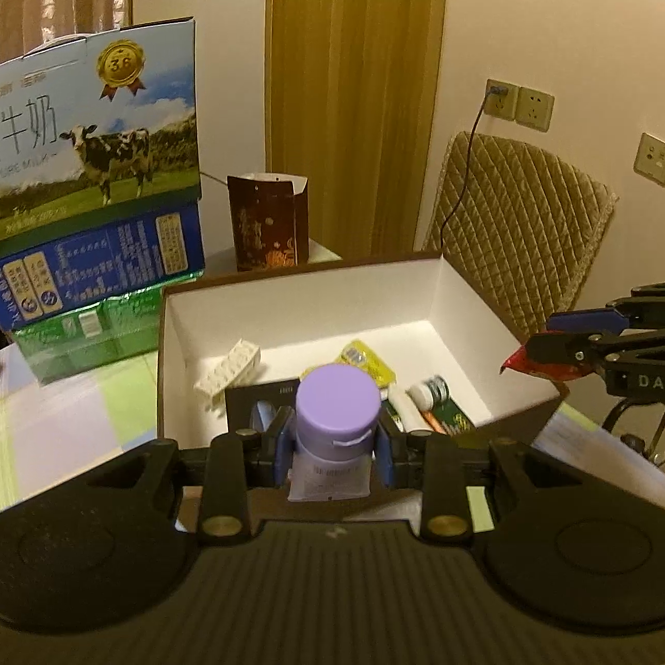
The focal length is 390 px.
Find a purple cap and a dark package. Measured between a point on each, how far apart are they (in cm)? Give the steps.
Purple cap: at (338, 398), depth: about 12.0 cm
Dark package: at (270, 205), depth: about 52.1 cm
Gap in the image plane: about 21.2 cm
Depth gap = 52.1 - 12.0 = 40.1 cm
Total distance = sqrt(gap in the image plane^2 + depth gap^2) = sqrt(21.2^2 + 40.1^2) = 45.4 cm
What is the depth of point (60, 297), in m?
0.365
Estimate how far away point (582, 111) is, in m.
0.608
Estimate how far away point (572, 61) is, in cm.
56.5
